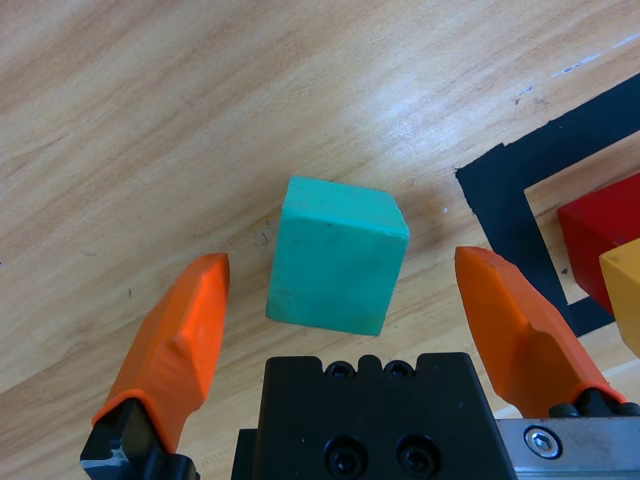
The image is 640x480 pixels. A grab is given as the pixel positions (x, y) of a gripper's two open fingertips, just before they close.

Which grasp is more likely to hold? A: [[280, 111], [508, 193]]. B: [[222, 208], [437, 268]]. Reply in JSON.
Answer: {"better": "B", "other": "slips"}

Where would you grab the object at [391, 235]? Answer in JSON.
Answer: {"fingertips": [[252, 225], [411, 253]]}

